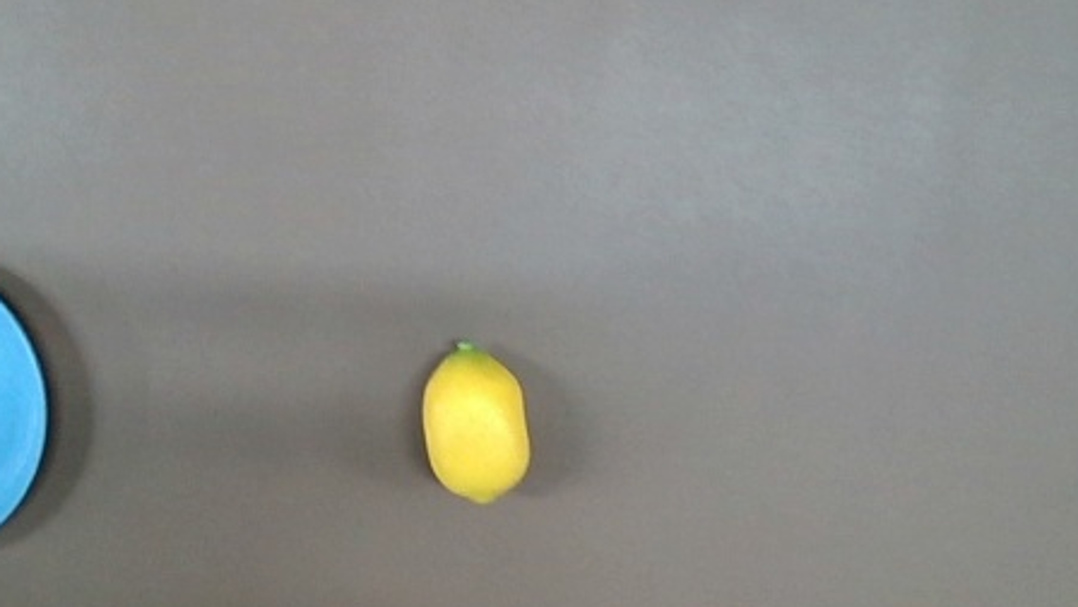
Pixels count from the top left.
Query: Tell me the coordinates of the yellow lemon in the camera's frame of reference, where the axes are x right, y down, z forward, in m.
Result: (-0.022, 0.054, 0.514)
